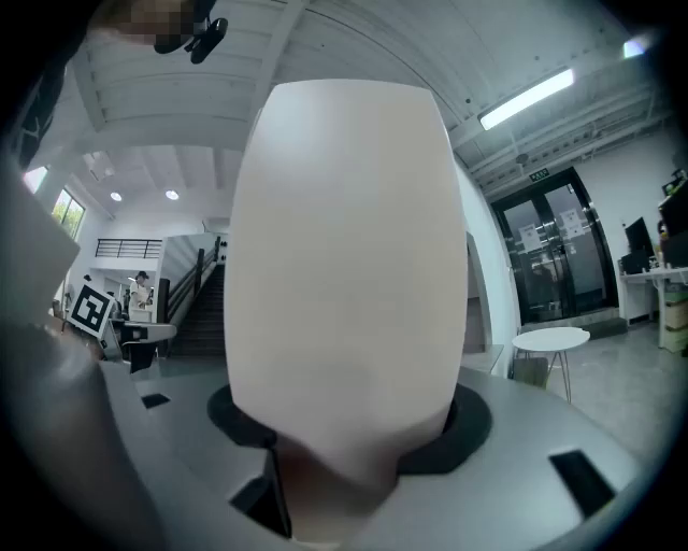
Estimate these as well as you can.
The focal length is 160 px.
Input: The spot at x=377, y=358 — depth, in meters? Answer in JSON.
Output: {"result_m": 0.050}
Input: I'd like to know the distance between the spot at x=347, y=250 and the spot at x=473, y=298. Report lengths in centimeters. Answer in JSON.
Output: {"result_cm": 101.7}
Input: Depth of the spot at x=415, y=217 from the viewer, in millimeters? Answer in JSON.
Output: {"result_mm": 54}
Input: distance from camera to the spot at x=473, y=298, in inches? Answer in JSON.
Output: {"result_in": 30.0}
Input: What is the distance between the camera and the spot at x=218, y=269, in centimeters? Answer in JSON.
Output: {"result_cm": 544.9}
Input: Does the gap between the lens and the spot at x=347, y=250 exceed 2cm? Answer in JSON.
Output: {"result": true}
